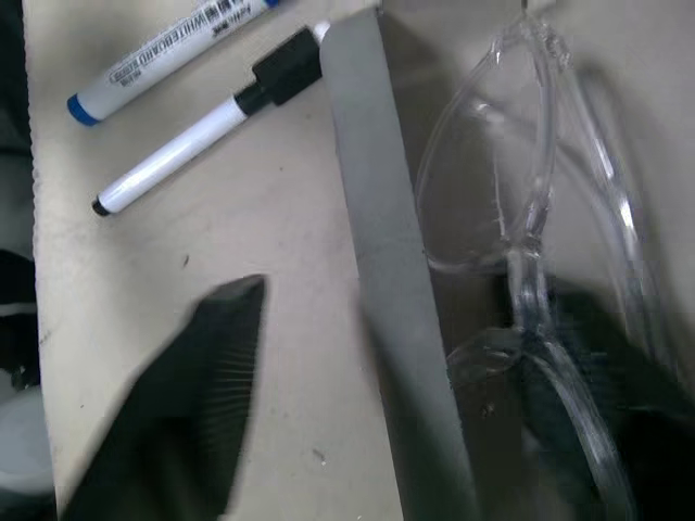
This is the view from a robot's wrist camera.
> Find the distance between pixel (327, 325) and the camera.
0.127 meters
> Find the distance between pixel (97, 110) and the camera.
0.179 meters
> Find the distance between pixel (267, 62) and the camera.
0.141 meters
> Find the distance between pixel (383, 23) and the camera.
0.104 meters
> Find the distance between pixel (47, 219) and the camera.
0.190 meters
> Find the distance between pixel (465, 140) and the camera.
0.110 meters
